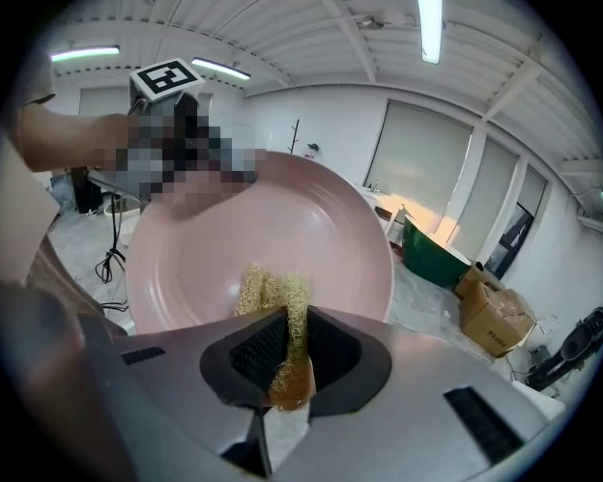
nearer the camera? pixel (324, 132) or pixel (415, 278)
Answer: Pixel (415, 278)
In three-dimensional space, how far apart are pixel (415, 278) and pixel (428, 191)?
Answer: 1.48 metres
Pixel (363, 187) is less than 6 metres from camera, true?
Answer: Yes
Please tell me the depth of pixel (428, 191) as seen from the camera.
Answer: 1.93 metres
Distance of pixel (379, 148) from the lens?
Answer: 2.16 metres
